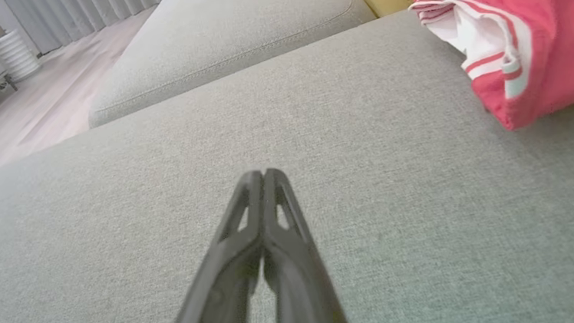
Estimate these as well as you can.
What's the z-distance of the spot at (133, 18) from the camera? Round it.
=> Its depth is about 346 cm.
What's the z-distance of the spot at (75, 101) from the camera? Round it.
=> Its depth is about 199 cm.
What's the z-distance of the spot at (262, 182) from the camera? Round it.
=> Its depth is about 10 cm.
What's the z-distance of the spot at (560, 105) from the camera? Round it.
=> Its depth is about 19 cm.
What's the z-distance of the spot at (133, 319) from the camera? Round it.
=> Its depth is about 21 cm.
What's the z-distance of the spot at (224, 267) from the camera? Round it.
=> Its depth is about 7 cm.
